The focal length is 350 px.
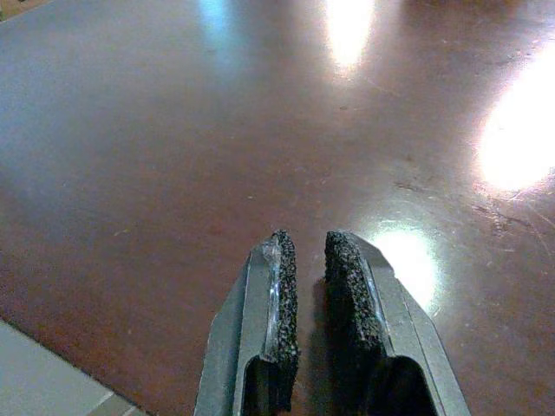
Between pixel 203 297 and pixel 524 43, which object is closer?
pixel 203 297

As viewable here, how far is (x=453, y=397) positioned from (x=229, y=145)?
13.0cm

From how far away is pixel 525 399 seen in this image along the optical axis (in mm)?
85

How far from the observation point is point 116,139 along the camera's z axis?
191 millimetres

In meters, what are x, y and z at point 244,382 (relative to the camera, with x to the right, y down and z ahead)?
(-0.006, 0.032, 0.065)

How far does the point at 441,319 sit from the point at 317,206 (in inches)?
2.36

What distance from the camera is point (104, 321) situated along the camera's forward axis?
11.2 centimetres

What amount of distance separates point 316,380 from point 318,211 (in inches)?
2.50

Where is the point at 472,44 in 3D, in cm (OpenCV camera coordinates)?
(12.2, -10.1, 21.9)

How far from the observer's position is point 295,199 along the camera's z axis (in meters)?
0.142

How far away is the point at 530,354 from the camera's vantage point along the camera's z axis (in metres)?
0.096

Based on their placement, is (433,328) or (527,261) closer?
(433,328)

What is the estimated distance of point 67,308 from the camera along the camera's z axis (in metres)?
0.117

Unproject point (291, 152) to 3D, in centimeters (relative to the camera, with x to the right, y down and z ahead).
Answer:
(0.7, -2.5, 16.6)

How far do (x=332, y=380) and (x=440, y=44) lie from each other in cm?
21.6

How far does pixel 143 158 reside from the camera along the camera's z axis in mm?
169

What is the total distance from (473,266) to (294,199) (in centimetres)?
6.9

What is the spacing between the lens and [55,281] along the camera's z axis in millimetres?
125

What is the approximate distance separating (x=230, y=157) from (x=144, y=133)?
0.199 feet

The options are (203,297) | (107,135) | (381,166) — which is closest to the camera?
(203,297)

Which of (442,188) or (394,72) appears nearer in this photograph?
(442,188)

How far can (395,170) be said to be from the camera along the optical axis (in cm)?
14.8

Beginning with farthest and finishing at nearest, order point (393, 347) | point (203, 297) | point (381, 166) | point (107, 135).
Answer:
point (107, 135) → point (381, 166) → point (203, 297) → point (393, 347)
